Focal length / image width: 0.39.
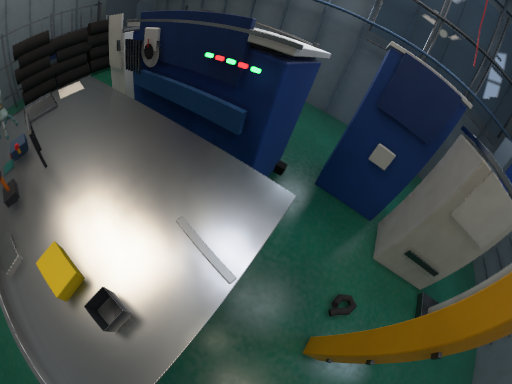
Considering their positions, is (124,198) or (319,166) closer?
(124,198)

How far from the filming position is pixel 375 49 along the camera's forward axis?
2.756 metres

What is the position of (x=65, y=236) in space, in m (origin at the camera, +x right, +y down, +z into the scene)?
(-0.772, 0.180, 0.522)

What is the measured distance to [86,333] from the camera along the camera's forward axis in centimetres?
35.3

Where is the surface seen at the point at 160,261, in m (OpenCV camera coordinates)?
(-0.335, 0.244, 0.610)

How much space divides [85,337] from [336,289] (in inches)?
71.71

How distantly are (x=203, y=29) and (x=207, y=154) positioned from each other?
0.848 meters

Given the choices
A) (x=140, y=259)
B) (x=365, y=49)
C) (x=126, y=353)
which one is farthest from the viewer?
(x=365, y=49)

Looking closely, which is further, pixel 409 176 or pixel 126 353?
pixel 409 176

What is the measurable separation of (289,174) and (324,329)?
1753 mm

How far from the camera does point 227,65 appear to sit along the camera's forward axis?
3.401 feet

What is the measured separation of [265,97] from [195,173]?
631 millimetres

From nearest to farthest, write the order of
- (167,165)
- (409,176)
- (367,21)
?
(167,165), (409,176), (367,21)

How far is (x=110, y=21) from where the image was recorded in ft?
5.547

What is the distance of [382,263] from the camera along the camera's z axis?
181.2 centimetres

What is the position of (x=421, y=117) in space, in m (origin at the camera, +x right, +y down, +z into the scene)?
(1.474, -0.663, 1.239)

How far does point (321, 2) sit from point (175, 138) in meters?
3.981

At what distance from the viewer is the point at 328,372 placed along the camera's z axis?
1.036 metres

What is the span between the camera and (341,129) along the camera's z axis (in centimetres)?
382.9

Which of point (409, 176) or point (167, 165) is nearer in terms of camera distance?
point (167, 165)

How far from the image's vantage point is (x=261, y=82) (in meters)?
1.062

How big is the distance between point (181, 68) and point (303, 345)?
2.366 m

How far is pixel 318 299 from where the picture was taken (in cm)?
146.7
